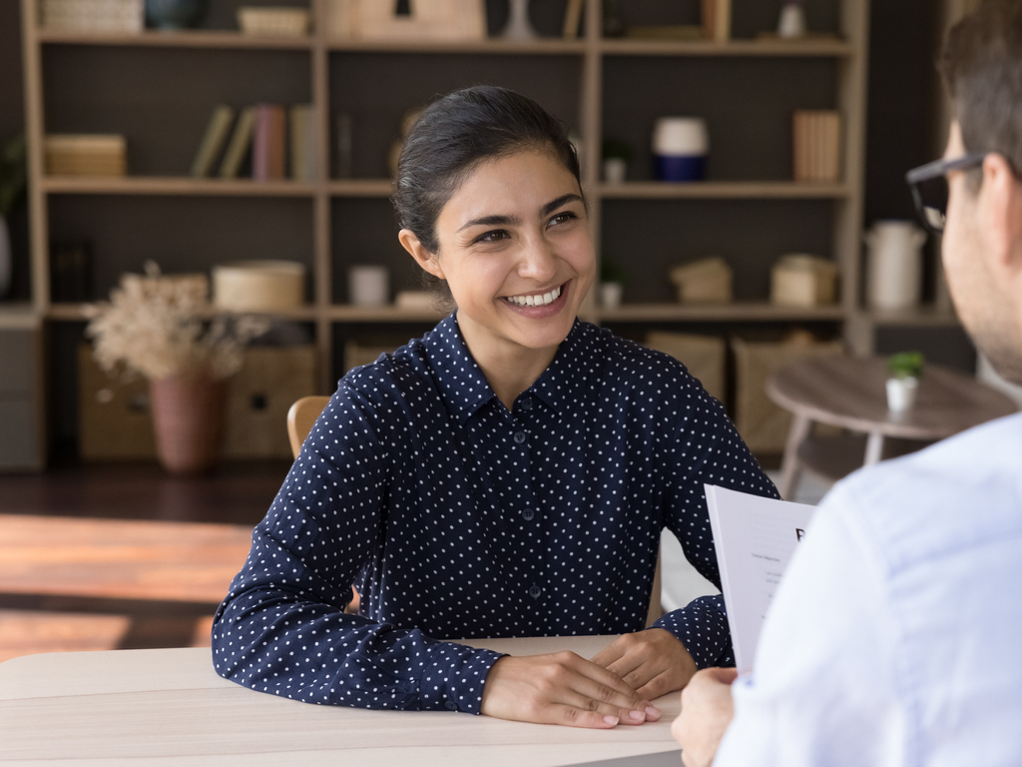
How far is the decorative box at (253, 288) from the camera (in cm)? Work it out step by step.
Opposite edges: (213, 285), (305, 285)
Real span ≈ 33.3 cm
Span in the image = 305 - 213 = 92 px
Focal length ≈ 1240 px
Depth = focal length · real span / span in the image = 1240 · 33.3 / 92 = 448.8 cm
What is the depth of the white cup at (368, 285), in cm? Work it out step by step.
Opposite edges: (368, 264), (368, 306)
Real span ≈ 15.9 cm
Span in the image = 306 - 264 = 42 px
Depth = focal length · real span / span in the image = 1240 · 15.9 / 42 = 469.4 cm
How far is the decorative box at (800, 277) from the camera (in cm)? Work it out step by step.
Opposite edges: (770, 280), (838, 280)
Real span ≈ 26.2 cm
Span in the image = 838 - 770 = 68 px
Depth = focal length · real span / span in the image = 1240 · 26.2 / 68 = 477.8 cm
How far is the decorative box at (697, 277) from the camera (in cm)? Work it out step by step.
Opposite edges: (669, 277), (732, 277)
Real span ≈ 24.6 cm
Span in the image = 732 - 669 = 63 px
Depth = focal length · real span / span in the image = 1240 · 24.6 / 63 = 484.2 cm
